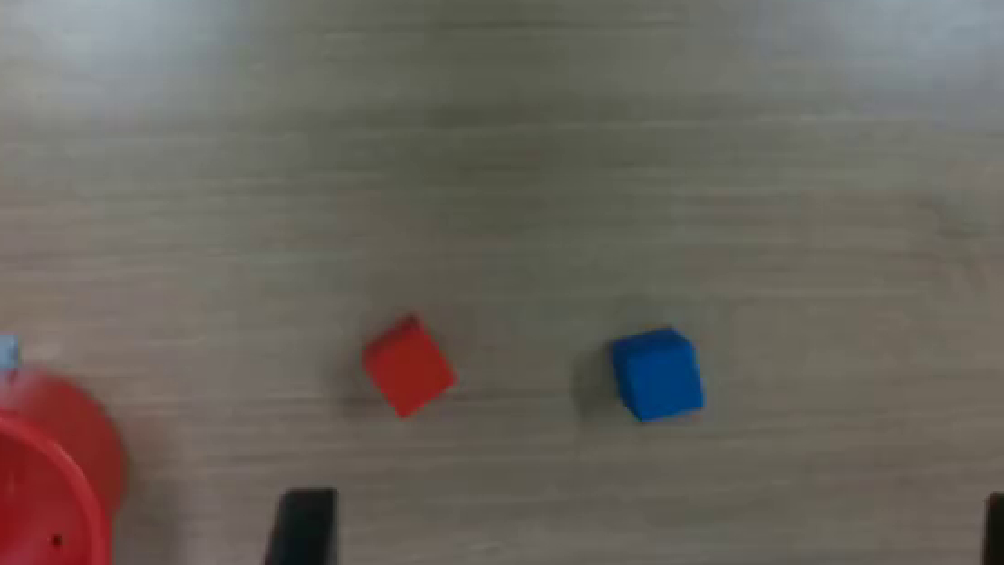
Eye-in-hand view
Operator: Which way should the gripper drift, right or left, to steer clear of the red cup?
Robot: right
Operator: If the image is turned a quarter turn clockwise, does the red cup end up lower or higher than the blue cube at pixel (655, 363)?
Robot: higher
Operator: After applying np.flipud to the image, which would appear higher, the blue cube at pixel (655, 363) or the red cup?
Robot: the red cup
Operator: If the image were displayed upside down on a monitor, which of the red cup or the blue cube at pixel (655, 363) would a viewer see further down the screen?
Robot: the blue cube
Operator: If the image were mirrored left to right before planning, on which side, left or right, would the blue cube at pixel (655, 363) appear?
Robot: left
